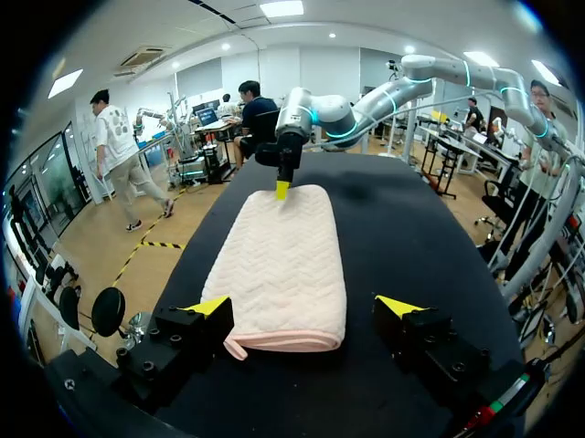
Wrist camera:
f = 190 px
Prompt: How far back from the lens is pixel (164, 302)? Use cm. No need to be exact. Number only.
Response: 26

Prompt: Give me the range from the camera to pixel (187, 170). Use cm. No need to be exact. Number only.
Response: 215

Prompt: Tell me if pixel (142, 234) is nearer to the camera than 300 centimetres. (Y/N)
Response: Y.

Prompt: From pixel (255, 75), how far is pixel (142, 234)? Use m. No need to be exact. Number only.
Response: 3.67

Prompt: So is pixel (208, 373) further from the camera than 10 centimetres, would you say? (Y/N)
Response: Y.

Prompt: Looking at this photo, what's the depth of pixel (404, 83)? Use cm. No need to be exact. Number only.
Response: 42

